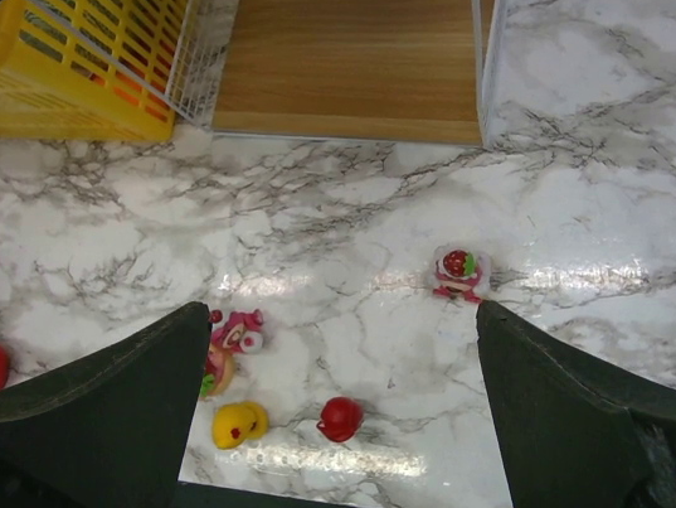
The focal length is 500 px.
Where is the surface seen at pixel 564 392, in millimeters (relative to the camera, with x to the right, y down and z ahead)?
(39, 24, 84)

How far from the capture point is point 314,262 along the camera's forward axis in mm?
490

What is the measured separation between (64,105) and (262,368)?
0.304 meters

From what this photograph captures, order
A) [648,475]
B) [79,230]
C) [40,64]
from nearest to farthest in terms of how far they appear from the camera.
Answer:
1. [648,475]
2. [40,64]
3. [79,230]

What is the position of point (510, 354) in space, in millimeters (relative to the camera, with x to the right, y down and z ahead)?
(40, 23, 113)

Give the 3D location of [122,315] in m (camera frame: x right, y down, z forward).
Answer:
(-0.237, 0.068, 0.554)

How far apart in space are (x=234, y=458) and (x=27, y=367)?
0.943 ft

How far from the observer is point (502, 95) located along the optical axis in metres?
0.456

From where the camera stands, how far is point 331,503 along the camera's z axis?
447 millimetres

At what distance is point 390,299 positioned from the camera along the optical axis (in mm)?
459

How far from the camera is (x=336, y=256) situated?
0.484 meters

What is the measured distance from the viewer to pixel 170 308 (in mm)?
536

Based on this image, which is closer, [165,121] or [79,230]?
[165,121]

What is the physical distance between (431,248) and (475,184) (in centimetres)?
7.2

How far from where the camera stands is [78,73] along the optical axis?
0.426 meters

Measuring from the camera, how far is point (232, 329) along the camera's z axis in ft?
1.499

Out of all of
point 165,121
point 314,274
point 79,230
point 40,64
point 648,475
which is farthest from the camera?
point 79,230

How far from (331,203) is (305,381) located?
174mm

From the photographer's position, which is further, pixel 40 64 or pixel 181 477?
pixel 181 477

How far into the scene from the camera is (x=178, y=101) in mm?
566

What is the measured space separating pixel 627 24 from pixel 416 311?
0.324m

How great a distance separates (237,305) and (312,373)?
10.7cm

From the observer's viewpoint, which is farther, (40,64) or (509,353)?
(40,64)
